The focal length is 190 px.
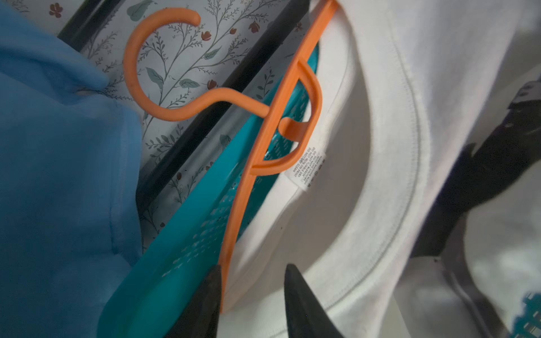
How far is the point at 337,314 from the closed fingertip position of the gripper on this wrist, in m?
0.044

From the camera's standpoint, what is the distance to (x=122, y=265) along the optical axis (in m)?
0.175

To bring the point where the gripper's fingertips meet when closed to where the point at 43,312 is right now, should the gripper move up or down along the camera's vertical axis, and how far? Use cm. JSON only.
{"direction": "down", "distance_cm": 4.2}

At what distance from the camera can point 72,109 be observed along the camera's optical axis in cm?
14.9

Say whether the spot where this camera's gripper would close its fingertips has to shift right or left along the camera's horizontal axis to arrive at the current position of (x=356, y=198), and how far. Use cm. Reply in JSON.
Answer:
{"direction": "right", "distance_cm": 5.3}

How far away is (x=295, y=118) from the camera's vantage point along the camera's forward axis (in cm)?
11.0

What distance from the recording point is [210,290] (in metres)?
0.075

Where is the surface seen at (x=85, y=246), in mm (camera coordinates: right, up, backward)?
(-141, -61, -156)

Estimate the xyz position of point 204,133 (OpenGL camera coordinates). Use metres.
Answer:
(-0.057, 0.035, -0.206)

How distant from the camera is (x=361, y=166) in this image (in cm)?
10.2

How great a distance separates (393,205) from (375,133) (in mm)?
34

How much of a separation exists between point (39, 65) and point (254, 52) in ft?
0.589

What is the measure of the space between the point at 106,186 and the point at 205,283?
0.486 ft

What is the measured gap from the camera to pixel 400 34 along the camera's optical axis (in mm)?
95

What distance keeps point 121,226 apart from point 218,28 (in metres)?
0.214

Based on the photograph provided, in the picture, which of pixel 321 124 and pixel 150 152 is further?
pixel 150 152

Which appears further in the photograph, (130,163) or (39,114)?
(130,163)

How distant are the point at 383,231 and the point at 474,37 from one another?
9.5 centimetres

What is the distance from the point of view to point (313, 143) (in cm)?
11.5

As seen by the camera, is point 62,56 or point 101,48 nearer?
point 62,56

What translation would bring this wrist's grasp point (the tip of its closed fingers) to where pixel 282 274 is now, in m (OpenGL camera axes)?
(0.014, -0.007, -0.013)

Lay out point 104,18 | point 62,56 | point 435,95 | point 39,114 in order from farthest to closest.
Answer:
point 104,18 > point 62,56 > point 39,114 > point 435,95

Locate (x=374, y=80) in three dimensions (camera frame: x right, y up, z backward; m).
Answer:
(0.060, 0.042, -0.097)

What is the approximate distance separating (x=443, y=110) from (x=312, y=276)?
0.100m

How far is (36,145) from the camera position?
123 millimetres

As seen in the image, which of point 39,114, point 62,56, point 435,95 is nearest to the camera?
point 435,95

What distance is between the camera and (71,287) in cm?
14.3
